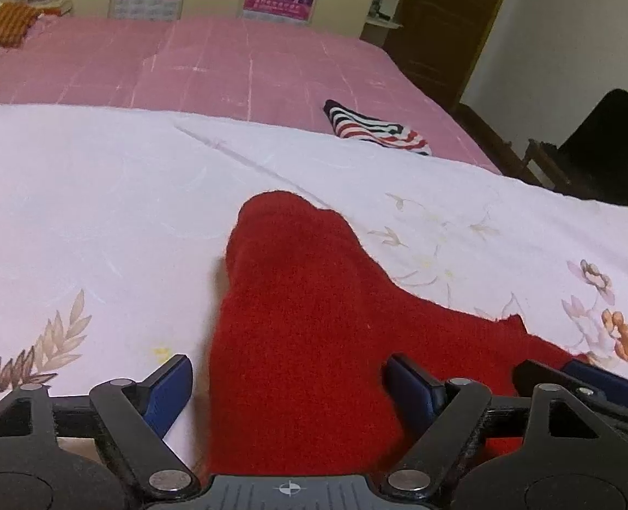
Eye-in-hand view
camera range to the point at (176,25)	135 cm
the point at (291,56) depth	125 cm
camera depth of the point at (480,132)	297 cm
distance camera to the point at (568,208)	40 cm
